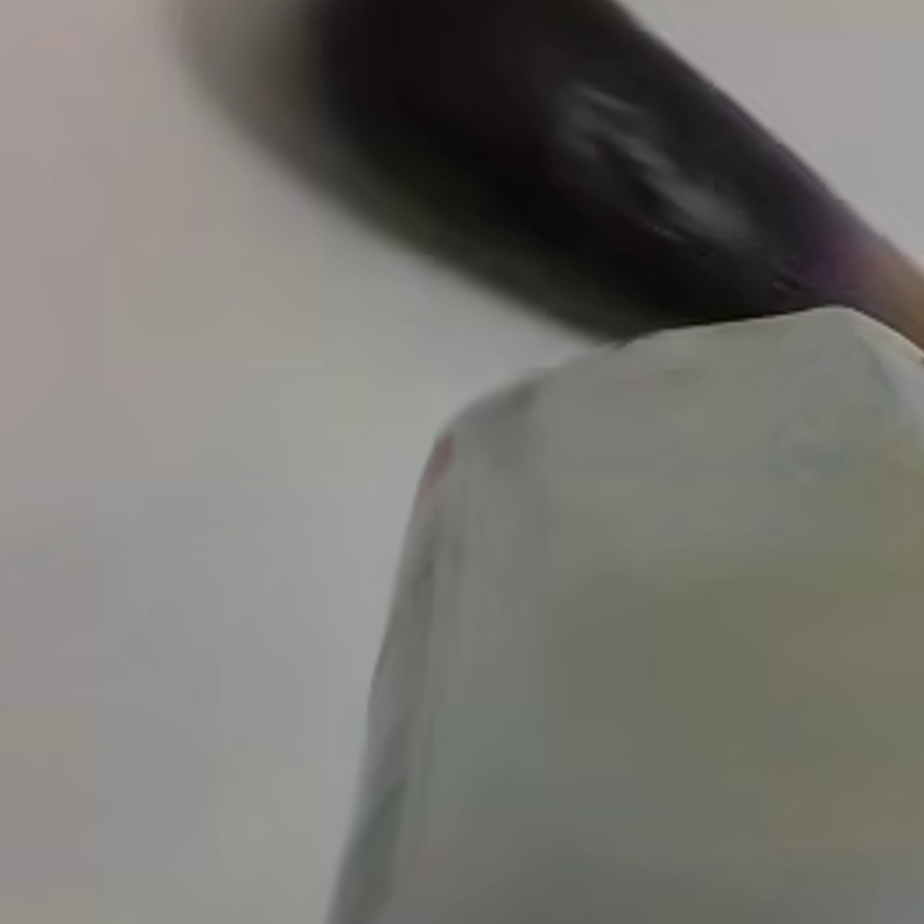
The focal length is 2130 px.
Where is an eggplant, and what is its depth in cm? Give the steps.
Position in the image: (484, 78)
Endpoints: (604, 288), (712, 84)
Apparent size = √((712 - 604)² + (288 - 84)²) = 231 px
True size ≈ 4.0 cm
Depth = focal length × true size / apparent size = 2130 × 4.0 / 231 = 36.9 cm
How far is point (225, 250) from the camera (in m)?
0.346
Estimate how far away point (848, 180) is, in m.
0.419
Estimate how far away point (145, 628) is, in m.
0.346
